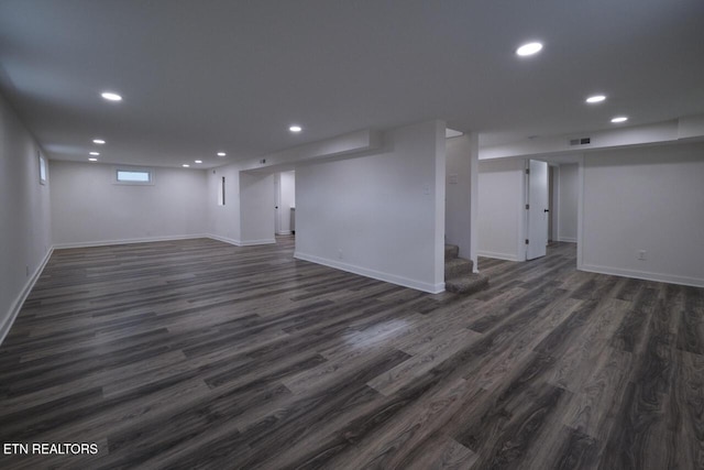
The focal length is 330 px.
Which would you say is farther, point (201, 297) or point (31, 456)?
point (201, 297)

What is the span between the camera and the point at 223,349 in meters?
2.84

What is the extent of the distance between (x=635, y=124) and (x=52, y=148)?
10.2 meters

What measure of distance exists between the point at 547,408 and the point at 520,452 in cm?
49

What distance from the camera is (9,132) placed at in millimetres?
3660

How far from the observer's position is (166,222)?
1018 cm

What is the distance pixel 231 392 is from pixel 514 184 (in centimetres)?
638

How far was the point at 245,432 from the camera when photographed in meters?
1.81

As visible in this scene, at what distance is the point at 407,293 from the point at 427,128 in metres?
2.26

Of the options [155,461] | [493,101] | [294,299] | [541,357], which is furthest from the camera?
[294,299]

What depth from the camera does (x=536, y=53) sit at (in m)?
2.40

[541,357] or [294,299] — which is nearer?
[541,357]

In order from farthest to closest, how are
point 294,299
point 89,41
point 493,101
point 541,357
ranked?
point 294,299 > point 493,101 > point 541,357 > point 89,41

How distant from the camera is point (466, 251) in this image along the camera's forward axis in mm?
5281

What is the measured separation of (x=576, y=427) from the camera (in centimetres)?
184

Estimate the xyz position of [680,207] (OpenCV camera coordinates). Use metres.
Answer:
(4.81, -0.40, 4.79)

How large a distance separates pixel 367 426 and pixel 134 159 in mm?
8869

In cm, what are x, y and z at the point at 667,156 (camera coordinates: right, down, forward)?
(468, -116, 485)

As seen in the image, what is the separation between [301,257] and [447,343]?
4692 mm

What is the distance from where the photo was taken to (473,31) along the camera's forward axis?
6.88 feet

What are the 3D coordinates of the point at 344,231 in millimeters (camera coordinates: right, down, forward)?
(-130, -60, 5961)

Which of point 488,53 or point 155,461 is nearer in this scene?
point 155,461

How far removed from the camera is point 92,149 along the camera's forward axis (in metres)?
6.68
